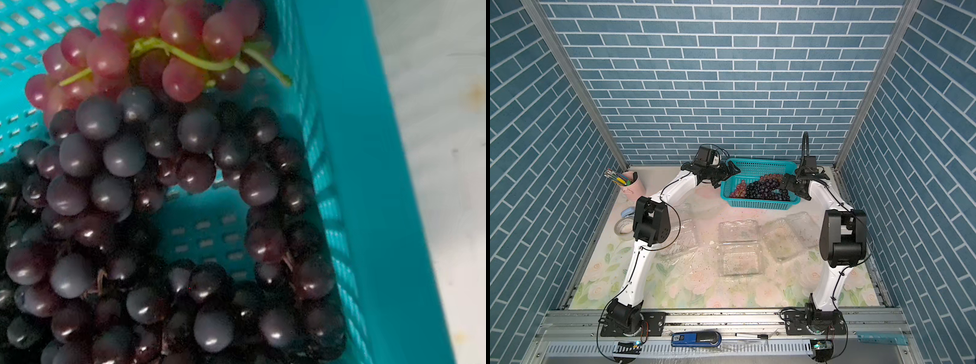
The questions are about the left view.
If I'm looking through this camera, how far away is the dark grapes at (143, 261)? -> Depth: 20.2 cm.
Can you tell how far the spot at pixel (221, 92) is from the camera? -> The spot at pixel (221, 92) sits about 19.7 cm away.
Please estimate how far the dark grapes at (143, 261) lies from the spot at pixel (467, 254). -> I get 15.1 cm.
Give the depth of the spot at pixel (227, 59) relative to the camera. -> The spot at pixel (227, 59) sits about 17.8 cm away.
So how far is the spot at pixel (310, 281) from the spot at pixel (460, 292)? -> Estimated: 7.3 cm.
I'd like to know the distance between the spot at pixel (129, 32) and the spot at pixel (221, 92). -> Roughly 5.1 cm.
